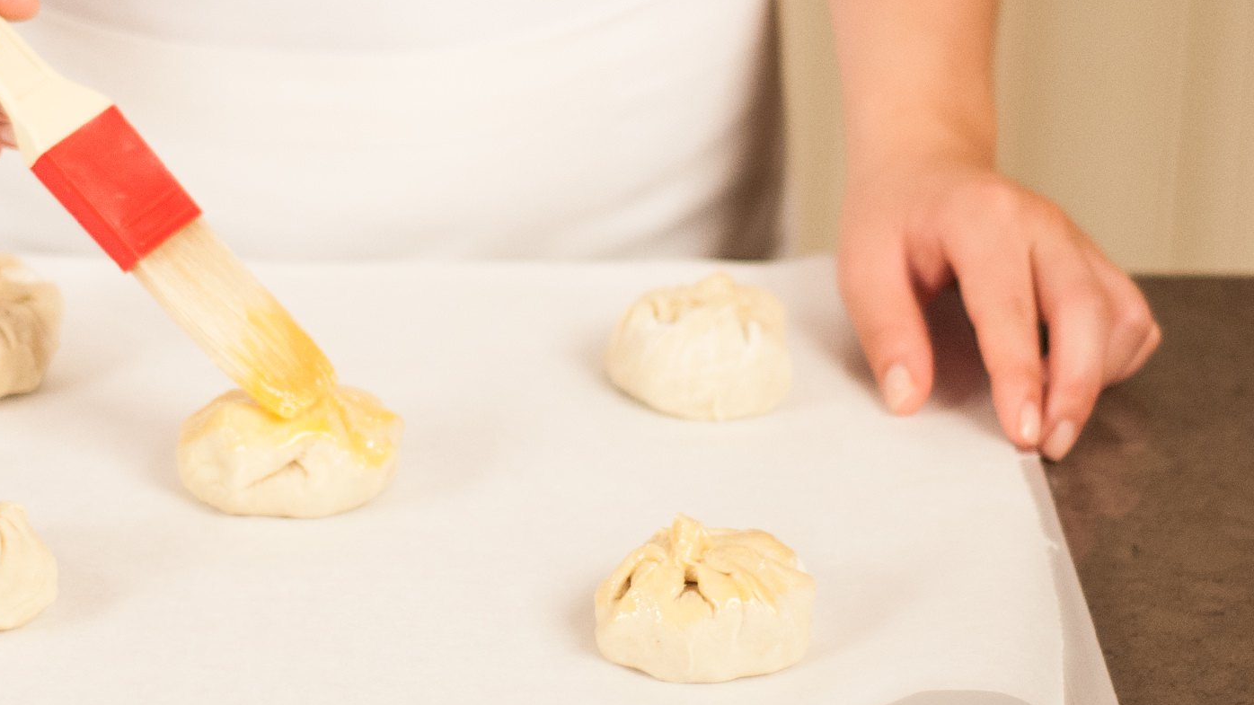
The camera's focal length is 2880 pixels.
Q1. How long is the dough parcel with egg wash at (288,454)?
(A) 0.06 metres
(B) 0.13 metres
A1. (A)

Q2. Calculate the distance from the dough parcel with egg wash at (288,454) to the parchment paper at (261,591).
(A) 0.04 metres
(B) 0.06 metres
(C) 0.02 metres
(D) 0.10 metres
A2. (A)

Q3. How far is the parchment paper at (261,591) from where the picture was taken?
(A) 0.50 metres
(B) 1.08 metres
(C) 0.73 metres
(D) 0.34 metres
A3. (C)

